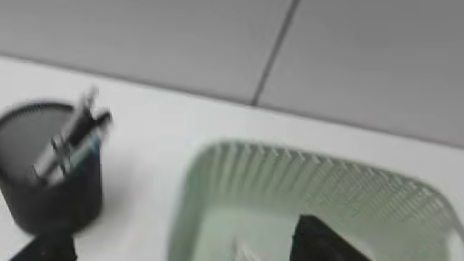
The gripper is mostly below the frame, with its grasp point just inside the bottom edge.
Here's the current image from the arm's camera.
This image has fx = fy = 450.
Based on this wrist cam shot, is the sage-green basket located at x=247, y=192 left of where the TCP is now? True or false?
False
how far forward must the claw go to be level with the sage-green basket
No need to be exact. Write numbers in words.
Two hundred thirty-nine millimetres
